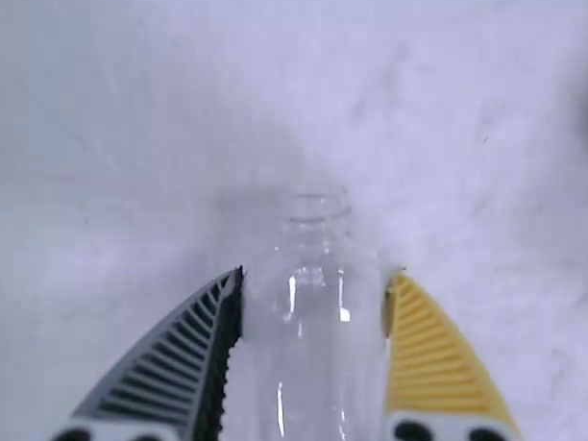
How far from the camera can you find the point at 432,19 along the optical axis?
0.399ft

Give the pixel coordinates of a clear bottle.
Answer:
(315,359)

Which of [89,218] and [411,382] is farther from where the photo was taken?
[89,218]

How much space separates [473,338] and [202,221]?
3.83 inches

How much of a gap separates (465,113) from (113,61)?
4.04 inches

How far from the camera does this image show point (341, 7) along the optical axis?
12.1 centimetres

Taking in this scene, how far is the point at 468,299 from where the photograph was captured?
14.2 cm

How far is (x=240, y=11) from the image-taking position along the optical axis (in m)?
0.121

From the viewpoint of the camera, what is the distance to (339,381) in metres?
0.137

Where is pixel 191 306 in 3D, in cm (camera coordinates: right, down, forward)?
(-2.6, 2.2, 10.9)

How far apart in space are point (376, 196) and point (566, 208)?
60 mm

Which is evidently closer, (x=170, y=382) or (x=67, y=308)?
(x=170, y=382)

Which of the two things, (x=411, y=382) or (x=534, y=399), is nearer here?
(x=411, y=382)

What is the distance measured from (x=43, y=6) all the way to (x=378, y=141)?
0.334 ft

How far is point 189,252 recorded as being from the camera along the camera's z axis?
0.449ft

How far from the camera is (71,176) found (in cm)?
13.1

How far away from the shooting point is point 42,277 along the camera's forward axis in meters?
0.138

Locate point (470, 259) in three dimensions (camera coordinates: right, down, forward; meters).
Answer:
(0.056, 0.013, 0.139)
